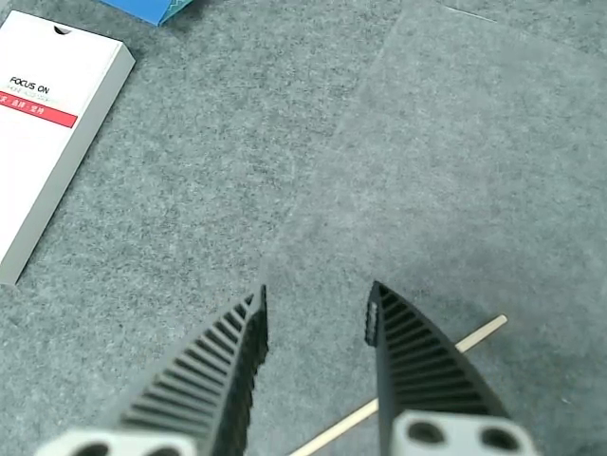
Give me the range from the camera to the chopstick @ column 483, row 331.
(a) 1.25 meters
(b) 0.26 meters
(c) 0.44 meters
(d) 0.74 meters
(b)
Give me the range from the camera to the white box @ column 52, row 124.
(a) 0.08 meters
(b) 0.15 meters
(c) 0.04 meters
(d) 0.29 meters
(d)
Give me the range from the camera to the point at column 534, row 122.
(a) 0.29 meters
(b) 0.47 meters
(a)
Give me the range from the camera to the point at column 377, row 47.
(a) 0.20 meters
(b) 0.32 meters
(b)
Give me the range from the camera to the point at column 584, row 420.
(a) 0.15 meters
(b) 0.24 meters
(b)
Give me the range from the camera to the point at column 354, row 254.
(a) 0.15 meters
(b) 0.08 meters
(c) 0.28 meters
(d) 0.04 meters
(c)
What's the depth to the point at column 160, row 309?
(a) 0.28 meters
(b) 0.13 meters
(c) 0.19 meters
(a)
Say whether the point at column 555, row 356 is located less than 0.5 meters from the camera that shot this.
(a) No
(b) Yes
(b)
